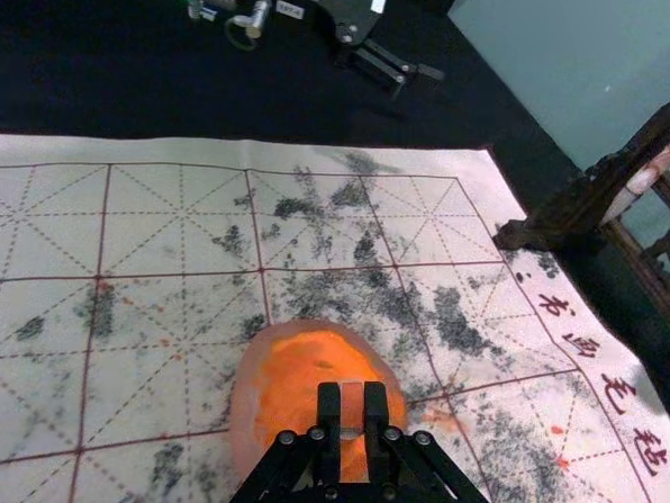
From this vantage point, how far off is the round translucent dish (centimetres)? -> 22.0
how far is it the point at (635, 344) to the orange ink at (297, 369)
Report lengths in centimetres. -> 25.8
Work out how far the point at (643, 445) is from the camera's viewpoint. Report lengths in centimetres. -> 26.9
